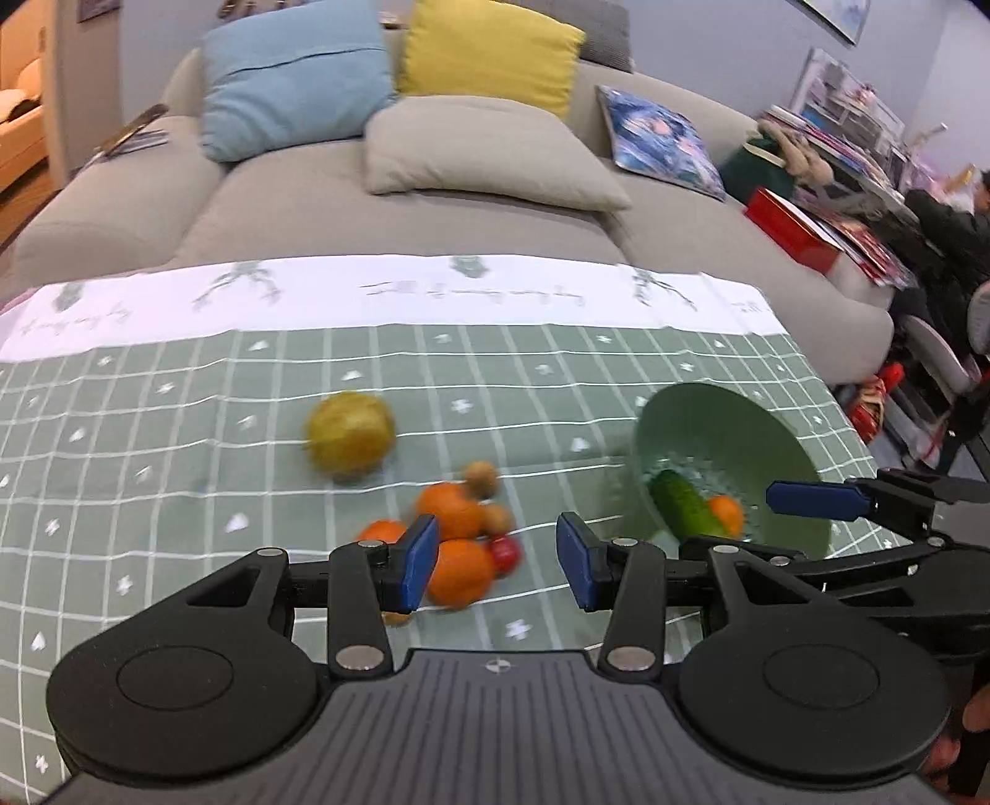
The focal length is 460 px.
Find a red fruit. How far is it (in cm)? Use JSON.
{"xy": [507, 552], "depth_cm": 30.5}
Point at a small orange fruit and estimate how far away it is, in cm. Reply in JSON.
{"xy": [462, 577], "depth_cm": 27.4}
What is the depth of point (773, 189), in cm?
103.1
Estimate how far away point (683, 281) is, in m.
0.683
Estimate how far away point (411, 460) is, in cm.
36.4
